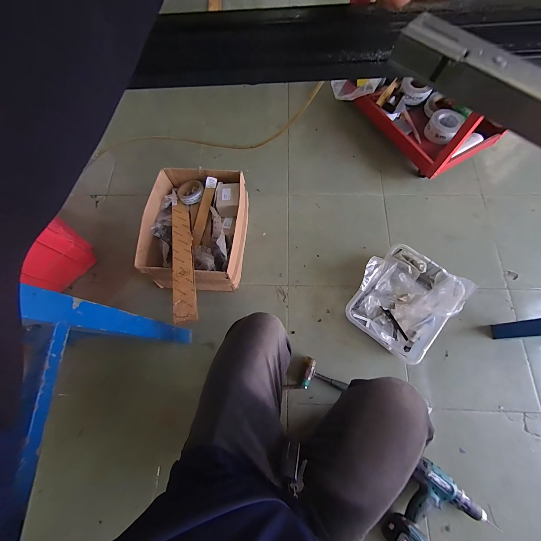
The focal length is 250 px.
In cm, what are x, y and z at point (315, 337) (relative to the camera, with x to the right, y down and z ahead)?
(16.3, 24.4, 92.5)

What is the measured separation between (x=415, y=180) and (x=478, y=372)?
775 millimetres

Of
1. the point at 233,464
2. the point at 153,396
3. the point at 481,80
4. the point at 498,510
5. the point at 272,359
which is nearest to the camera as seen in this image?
the point at 481,80

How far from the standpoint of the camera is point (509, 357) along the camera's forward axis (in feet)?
2.90

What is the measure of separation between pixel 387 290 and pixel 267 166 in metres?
0.74

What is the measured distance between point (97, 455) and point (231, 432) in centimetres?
77.5

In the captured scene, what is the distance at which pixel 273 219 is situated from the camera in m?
1.07

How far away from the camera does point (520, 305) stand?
943mm

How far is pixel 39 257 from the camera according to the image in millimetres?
821

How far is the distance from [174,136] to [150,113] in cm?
15.1

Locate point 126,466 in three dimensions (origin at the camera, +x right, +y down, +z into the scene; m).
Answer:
(-0.540, 0.737, 0.955)

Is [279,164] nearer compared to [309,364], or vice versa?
[309,364]

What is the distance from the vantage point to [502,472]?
773 millimetres

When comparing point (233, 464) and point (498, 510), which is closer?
point (233, 464)

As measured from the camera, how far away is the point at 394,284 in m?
0.91

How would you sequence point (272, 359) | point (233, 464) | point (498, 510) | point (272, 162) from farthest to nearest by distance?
point (272, 162)
point (498, 510)
point (272, 359)
point (233, 464)

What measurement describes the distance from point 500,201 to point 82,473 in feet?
6.36

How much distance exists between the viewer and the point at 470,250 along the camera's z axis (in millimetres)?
1027

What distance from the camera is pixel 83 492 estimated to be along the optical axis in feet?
2.91

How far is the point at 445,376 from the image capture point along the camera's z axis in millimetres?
876

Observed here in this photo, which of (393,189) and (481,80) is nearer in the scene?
(481,80)

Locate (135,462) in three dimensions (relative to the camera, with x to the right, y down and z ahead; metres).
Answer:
(-0.515, 0.730, 0.968)

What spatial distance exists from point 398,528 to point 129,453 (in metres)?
0.92
